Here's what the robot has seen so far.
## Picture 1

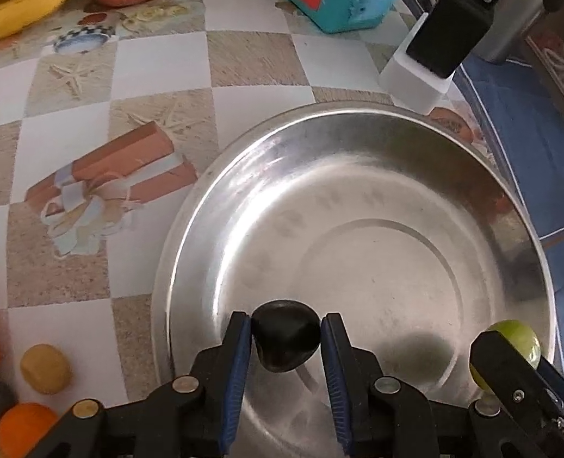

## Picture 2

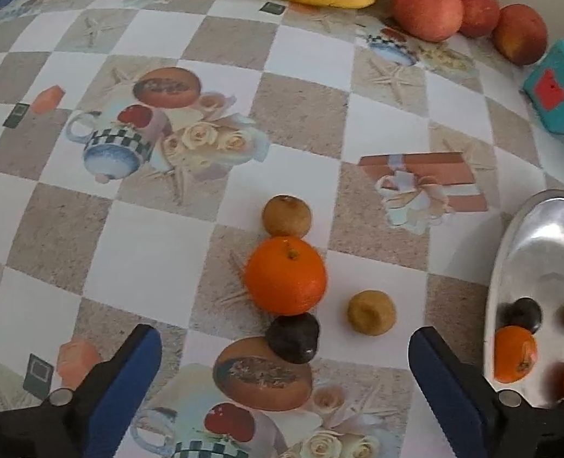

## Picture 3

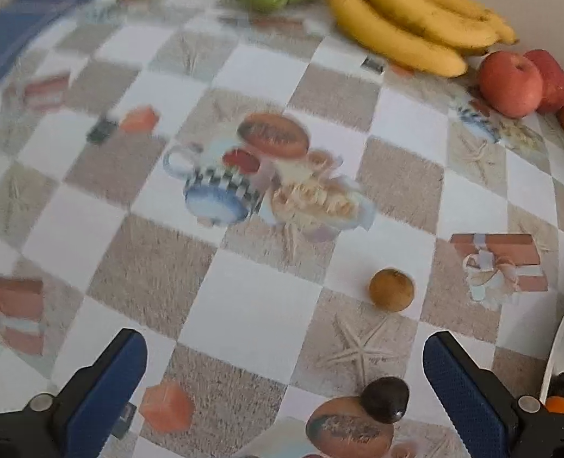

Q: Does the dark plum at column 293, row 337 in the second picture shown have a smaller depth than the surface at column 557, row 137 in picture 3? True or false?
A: true
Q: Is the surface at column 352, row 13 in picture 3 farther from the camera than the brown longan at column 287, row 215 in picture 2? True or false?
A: true
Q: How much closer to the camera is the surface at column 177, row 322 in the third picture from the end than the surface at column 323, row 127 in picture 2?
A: 9.3 centimetres
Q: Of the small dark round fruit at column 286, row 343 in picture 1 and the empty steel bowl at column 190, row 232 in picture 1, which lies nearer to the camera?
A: the small dark round fruit
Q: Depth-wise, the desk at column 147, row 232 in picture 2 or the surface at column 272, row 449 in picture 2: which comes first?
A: the surface at column 272, row 449 in picture 2
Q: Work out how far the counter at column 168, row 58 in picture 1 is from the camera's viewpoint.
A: 20.0 centimetres
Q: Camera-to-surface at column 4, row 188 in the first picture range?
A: 15.1 centimetres
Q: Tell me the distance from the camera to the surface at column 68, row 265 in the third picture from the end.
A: 14.8 centimetres
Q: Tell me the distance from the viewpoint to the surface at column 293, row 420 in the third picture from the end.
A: 14.7 centimetres
